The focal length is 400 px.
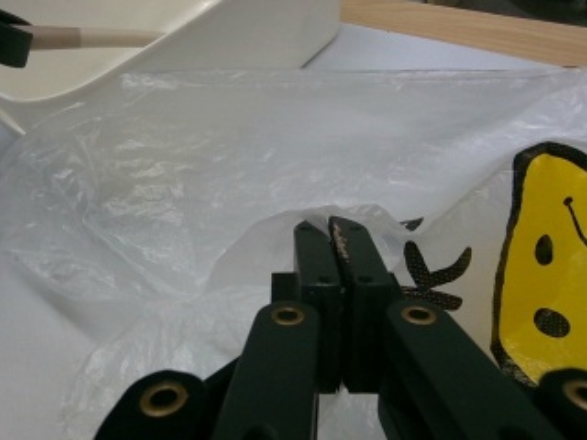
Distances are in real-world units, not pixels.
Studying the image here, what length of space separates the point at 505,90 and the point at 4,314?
13.02 inches

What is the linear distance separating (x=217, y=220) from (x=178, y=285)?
0.135 feet

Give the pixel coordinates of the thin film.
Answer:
[175, 184]

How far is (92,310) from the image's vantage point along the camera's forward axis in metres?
0.221

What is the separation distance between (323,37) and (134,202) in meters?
0.210

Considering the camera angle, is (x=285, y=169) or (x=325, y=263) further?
(x=285, y=169)

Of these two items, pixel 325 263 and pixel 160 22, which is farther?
pixel 160 22

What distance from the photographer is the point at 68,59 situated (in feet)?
1.162

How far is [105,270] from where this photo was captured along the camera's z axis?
0.229 metres

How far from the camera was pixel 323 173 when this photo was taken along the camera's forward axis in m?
0.232

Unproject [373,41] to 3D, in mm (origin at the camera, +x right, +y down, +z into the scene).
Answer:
(69, -154, 344)

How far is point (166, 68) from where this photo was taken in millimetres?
216

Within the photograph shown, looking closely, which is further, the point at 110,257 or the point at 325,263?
the point at 110,257

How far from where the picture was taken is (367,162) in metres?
0.235

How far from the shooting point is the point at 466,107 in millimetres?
247

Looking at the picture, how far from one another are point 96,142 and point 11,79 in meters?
0.183

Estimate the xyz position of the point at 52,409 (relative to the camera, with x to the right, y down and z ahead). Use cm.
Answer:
(-11.7, 9.2, 19.0)

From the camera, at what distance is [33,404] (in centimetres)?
19.3
